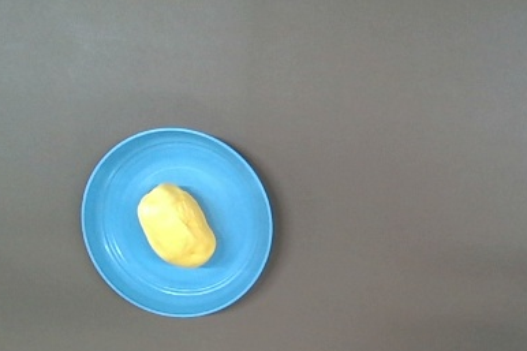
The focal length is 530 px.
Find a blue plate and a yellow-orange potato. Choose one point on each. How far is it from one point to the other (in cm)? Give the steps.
Blue plate: at (239, 205), depth ≈ 55.3 cm
Yellow-orange potato: at (176, 224), depth ≈ 51.5 cm
Offset across the image ≈ 6.0 cm
Depth offset = 55.3 - 51.5 = 3.8 cm
Total distance = √(offset across the image² + depth offset²) = √(6.0² + 3.8²) = 7.1 cm
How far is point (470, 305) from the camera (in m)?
0.575
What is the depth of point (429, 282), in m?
0.571
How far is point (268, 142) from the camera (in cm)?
54.8
